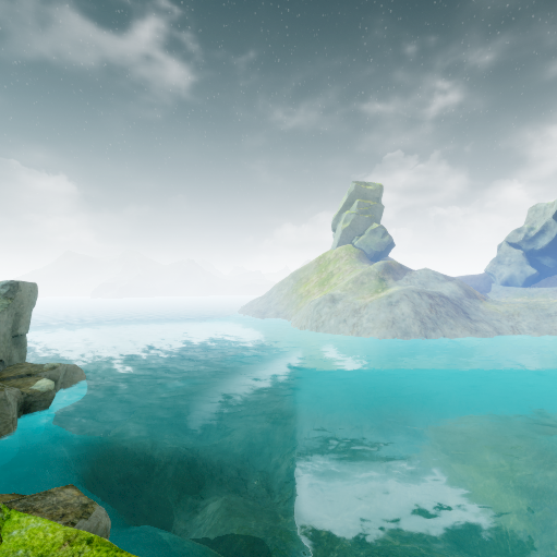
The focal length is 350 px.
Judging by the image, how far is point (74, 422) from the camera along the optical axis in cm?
3631

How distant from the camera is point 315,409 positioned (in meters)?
25.7

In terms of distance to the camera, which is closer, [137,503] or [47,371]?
[47,371]

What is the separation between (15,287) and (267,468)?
62.9ft

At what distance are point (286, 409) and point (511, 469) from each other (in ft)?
47.0

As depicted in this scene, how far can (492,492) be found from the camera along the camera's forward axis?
63.7 ft

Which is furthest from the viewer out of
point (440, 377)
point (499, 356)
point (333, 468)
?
point (499, 356)

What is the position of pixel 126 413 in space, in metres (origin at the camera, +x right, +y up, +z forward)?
(-16.36, -14.54, 38.67)

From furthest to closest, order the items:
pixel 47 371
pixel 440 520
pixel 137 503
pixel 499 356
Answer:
1. pixel 499 356
2. pixel 137 503
3. pixel 440 520
4. pixel 47 371

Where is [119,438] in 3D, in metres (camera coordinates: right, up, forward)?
(-10.19, -10.22, 23.01)

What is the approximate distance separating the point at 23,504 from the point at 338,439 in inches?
796

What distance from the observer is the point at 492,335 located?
108 ft

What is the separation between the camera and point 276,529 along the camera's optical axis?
1686 centimetres

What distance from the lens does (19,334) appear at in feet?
61.2

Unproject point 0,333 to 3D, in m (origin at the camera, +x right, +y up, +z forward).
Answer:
(-13.63, -2.64, 17.37)

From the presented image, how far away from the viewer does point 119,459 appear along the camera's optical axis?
21.1 m

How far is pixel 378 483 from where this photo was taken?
68.2ft

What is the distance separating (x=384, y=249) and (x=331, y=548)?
165 feet

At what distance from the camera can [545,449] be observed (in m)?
19.6

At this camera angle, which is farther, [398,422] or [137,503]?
[398,422]

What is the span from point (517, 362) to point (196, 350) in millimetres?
41706

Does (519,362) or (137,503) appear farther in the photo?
(519,362)

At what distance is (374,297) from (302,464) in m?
20.5
